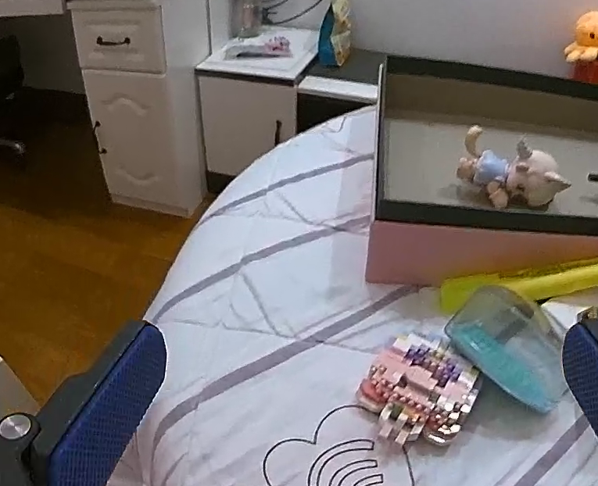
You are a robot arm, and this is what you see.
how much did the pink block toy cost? i can't tell its price from the photo.
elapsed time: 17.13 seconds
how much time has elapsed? 17.13 seconds have elapsed.
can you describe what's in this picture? a gripper reaches over a white patterned surface holding a pink block toy, a clear and teal container and an open box with a figurine inside, with white cabinets and a wooden floor behind.
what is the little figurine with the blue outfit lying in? it's lying in the open box with the pink side and dark rim.
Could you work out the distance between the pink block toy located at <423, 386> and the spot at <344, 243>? Approx. 13 centimetres
